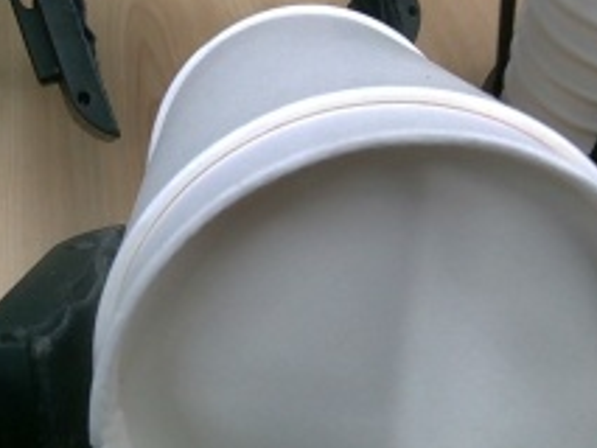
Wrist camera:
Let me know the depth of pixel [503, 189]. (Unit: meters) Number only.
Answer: 0.062
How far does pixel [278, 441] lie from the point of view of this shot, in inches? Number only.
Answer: 2.8
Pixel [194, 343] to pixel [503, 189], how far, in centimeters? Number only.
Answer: 3.7
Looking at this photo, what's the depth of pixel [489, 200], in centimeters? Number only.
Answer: 6.3
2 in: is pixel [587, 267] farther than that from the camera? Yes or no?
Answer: yes
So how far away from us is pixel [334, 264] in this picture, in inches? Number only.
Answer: 2.6
